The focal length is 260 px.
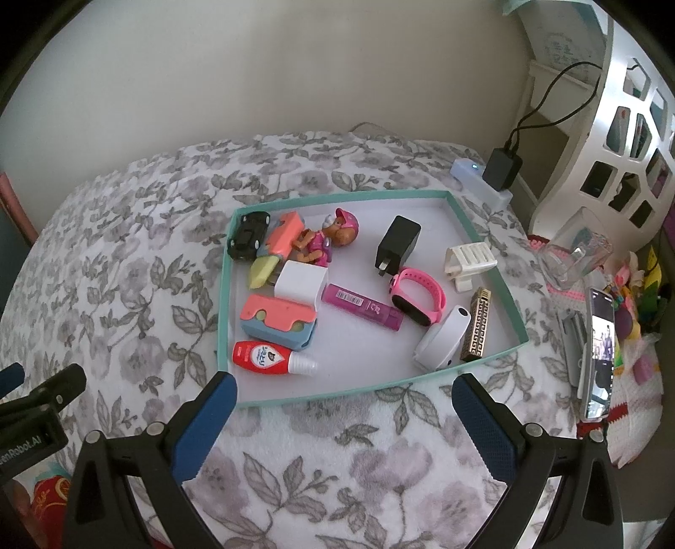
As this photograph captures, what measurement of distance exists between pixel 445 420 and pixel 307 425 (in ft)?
0.404

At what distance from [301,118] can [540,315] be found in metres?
0.580

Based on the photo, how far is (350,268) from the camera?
283 mm

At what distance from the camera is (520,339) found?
8.79 inches

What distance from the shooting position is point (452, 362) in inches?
9.03

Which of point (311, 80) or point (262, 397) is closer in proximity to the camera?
point (262, 397)

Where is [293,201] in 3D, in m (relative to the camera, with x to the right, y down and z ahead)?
(-0.060, -0.120, 0.303)

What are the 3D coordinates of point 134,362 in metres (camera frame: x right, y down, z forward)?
(-0.237, 0.074, 0.219)

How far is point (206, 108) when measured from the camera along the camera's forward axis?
42.4cm

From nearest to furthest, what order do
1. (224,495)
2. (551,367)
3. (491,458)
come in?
(491,458) → (224,495) → (551,367)

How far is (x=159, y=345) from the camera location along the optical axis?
0.233 m

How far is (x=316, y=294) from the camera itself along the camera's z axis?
0.236m

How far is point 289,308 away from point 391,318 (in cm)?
9.5

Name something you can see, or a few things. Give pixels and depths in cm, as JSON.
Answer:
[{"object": "teal tray", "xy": [499, 310], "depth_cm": 25.5}]

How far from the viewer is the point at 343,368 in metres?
0.227

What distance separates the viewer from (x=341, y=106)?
44.9 centimetres

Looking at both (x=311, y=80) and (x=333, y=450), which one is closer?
(x=333, y=450)

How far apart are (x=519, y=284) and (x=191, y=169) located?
59.9cm
